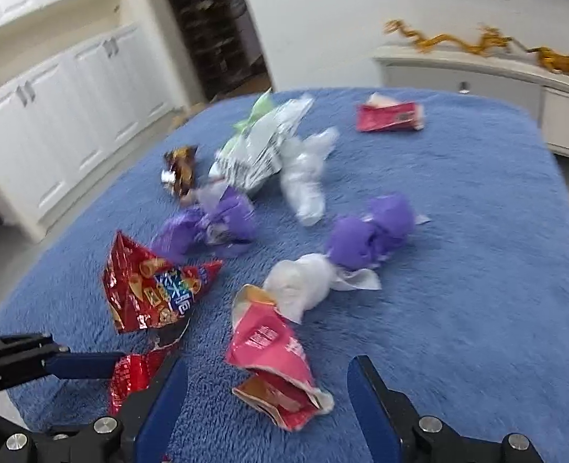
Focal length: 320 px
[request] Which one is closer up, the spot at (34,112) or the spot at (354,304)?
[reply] When the spot at (34,112) and the spot at (354,304) are compared by distance to the camera, the closer is the spot at (354,304).
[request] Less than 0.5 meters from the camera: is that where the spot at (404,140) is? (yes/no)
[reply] yes
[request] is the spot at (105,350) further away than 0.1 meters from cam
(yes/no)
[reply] yes
